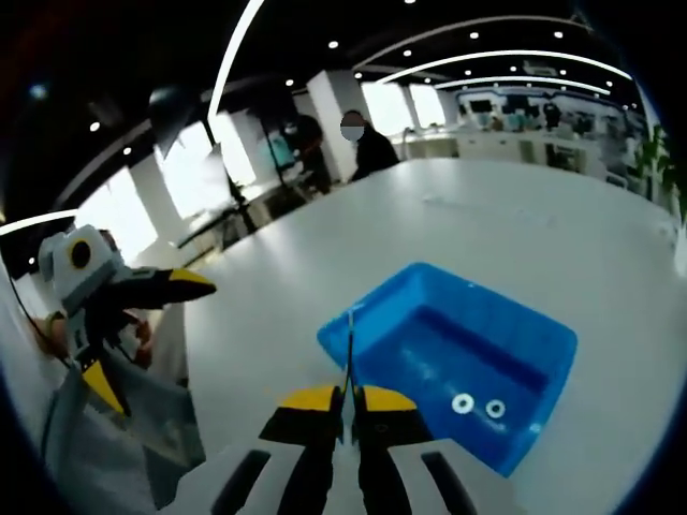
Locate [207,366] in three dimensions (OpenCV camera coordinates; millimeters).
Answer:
(-189, 124, 251)

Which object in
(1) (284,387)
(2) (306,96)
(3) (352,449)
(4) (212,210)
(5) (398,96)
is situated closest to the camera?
(3) (352,449)

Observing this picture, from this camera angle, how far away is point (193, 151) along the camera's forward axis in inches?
111.40

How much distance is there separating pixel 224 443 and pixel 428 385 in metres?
0.200

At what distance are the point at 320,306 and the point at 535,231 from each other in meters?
0.368

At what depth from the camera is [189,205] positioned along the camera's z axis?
123.52 inches

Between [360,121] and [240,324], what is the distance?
1.773 m

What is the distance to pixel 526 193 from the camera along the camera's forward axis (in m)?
0.400

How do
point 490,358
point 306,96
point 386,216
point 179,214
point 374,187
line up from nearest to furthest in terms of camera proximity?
point 490,358 → point 386,216 → point 374,187 → point 179,214 → point 306,96

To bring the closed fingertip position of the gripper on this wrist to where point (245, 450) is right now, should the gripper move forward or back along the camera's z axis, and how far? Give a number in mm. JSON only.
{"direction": "back", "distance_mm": 79}

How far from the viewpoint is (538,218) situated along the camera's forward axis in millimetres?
304

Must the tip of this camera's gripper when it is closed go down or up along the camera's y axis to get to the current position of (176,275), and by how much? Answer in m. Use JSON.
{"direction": "up", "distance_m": 0.062}

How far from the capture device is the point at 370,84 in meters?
3.647

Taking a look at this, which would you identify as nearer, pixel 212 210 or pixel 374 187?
pixel 374 187

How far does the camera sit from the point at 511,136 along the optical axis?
1680 mm

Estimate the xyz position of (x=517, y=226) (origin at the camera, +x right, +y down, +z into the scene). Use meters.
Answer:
(0.297, -0.084, 0.305)

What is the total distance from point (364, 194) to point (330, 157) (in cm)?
399.1

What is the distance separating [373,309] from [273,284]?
0.790 ft

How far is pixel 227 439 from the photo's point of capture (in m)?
0.157

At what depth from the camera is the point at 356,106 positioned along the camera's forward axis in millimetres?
3260

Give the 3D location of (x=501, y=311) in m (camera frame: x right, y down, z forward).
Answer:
(0.122, 0.028, 0.146)

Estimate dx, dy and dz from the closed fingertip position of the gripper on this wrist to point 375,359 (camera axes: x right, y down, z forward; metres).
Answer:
(0.022, 0.015, 0.071)

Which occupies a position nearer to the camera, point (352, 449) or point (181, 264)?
point (352, 449)

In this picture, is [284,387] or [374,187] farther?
[374,187]

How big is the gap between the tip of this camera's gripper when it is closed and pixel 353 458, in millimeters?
74

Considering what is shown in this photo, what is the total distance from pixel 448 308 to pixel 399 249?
171 mm

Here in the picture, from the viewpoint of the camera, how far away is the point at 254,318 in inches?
12.39
